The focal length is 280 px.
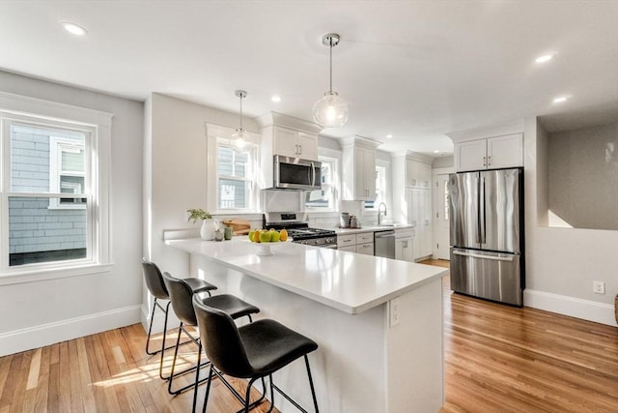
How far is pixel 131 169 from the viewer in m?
3.21

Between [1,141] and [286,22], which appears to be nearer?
[286,22]

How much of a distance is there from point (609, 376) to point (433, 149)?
181 inches

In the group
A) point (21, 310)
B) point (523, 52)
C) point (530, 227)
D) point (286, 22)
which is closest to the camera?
point (286, 22)

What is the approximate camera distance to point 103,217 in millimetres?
3045

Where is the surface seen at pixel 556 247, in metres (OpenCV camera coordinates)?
(3.20, 0.52, 3.61)

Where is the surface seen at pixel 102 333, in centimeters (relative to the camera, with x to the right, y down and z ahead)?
(-220, 135, 297)

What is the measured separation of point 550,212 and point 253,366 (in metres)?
5.40

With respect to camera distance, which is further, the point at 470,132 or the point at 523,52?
the point at 470,132

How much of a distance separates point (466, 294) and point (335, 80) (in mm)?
3618

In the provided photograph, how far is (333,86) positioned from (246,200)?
1926 mm

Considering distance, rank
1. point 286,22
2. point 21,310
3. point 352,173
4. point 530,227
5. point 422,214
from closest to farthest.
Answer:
point 286,22 → point 21,310 → point 530,227 → point 352,173 → point 422,214

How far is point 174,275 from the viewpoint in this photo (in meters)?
3.12

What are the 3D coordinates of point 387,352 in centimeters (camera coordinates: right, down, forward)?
(36, 67, 128)

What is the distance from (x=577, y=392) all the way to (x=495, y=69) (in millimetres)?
2598

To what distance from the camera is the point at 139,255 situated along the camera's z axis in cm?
327

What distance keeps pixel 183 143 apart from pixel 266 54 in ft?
5.12

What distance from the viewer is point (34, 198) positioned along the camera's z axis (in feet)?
8.96

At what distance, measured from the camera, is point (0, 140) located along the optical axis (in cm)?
254

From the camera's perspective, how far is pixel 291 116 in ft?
12.5

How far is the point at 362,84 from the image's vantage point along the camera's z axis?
2799mm

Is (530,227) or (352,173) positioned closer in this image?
(530,227)

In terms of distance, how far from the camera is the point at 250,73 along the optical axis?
256cm
